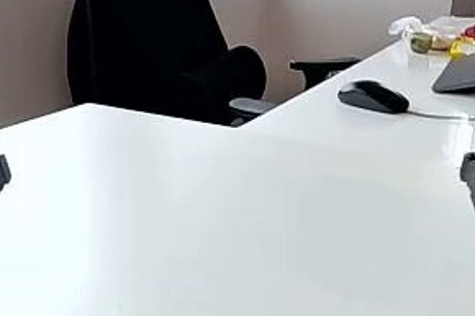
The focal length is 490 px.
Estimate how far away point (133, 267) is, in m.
0.333
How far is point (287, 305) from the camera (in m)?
0.296
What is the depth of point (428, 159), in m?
0.523
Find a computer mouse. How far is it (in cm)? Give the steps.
Pixel: (366, 94)
Opposite edges: (340, 89), (408, 102)
Apparent size = √((408 - 340)² + (102 - 89)²) = 69 px
True size ≈ 9.6 cm
Distance from the camera = focal length × true size / apparent size = 490 × 9.6 / 69 = 68.2 cm
